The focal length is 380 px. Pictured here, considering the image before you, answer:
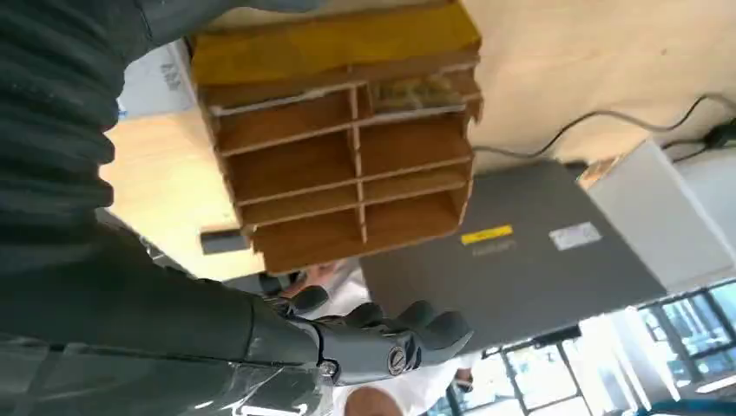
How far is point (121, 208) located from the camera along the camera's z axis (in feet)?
1.378

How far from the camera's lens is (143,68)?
0.249m

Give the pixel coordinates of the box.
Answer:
(347,165)
